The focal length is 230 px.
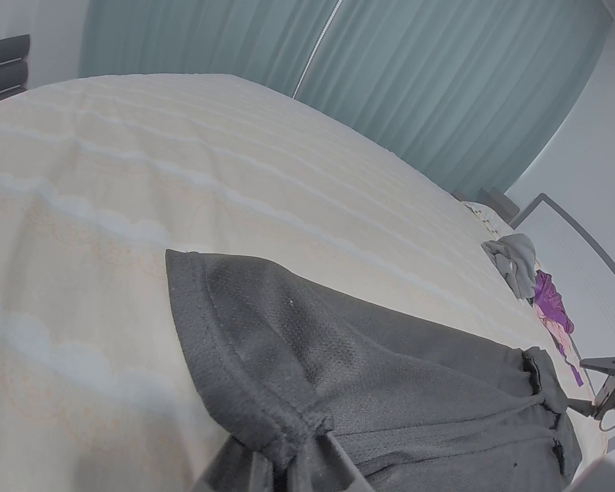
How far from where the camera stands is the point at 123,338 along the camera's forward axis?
0.231 feet

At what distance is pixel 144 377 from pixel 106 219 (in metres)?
0.096

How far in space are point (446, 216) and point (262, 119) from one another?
53.4 centimetres

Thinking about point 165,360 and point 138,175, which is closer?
point 165,360

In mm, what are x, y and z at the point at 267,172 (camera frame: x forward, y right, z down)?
(244, -41, -78)

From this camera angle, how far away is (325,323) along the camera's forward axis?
0.409 feet

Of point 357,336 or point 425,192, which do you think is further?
point 425,192

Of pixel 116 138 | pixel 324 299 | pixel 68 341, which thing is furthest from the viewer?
pixel 116 138

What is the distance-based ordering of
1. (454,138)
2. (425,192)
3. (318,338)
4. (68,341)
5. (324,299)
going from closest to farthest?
(68,341)
(318,338)
(324,299)
(425,192)
(454,138)

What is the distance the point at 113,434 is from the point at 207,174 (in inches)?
7.50

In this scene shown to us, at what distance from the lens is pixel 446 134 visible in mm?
1379

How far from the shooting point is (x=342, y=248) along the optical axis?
203 millimetres

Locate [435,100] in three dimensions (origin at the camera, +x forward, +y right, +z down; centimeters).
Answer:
(126.3, 79.4, -91.0)

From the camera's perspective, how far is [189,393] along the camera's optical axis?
70 mm

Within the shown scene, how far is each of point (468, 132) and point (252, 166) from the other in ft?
5.673

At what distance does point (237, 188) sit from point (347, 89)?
56.34 inches

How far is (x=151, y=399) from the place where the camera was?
2.38 inches

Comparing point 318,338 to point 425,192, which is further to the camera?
point 425,192

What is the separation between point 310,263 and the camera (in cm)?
16.5

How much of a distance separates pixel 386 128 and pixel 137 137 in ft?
4.974

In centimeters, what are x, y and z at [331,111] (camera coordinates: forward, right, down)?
(135.9, 15.7, -82.4)

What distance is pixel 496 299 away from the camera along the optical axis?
1.178 feet

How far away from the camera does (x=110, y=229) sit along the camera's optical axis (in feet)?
0.339
